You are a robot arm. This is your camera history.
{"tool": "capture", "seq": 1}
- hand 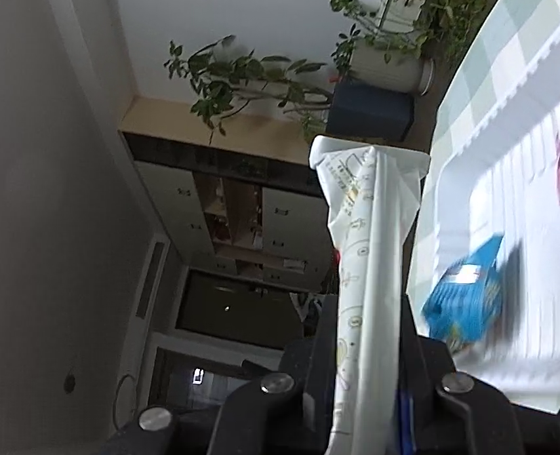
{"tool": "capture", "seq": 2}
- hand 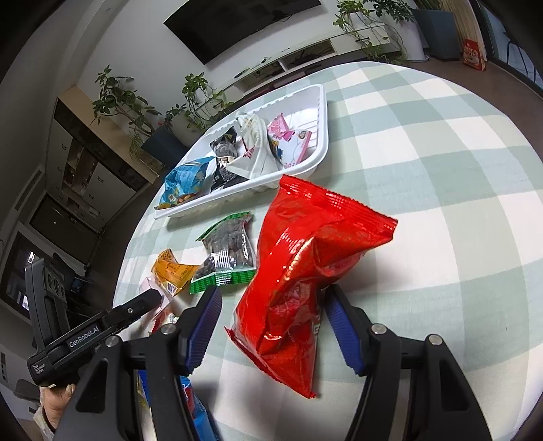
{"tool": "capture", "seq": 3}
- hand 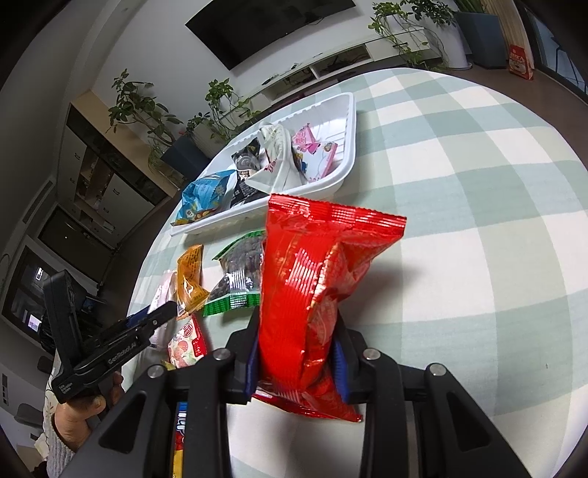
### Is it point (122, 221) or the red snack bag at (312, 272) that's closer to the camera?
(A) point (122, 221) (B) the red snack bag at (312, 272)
(B) the red snack bag at (312, 272)

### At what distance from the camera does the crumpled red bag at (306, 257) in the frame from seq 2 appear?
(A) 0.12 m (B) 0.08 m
(B) 0.08 m

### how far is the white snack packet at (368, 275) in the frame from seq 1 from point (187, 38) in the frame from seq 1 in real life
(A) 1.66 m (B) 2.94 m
(B) 2.94 m

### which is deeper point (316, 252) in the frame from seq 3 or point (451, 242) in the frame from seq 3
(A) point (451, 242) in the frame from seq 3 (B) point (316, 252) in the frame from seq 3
(A) point (451, 242) in the frame from seq 3

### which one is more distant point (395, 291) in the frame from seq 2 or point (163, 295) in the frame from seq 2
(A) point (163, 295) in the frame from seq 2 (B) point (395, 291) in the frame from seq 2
(A) point (163, 295) in the frame from seq 2

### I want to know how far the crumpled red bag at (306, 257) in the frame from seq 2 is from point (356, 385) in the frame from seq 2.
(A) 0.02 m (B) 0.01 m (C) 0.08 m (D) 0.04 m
(C) 0.08 m

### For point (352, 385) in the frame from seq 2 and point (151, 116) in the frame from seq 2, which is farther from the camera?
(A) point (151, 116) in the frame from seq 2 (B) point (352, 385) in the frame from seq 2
(A) point (151, 116) in the frame from seq 2

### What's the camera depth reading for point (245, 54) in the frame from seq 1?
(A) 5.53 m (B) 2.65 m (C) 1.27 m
(B) 2.65 m

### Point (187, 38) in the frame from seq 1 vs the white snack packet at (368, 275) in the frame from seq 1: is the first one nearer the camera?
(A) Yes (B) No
(B) No

